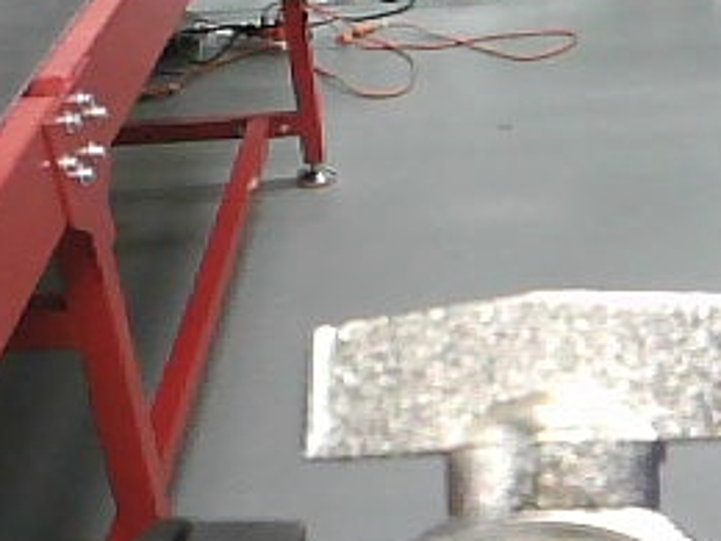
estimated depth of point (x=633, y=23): 3.14 m.
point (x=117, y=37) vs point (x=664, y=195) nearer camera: Point (x=117, y=37).
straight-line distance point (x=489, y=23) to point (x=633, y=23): 0.35 m.
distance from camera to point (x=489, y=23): 3.22 m.
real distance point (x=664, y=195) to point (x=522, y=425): 2.35 m.
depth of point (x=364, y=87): 2.96 m.
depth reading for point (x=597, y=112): 2.75 m.
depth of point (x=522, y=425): 0.14 m.
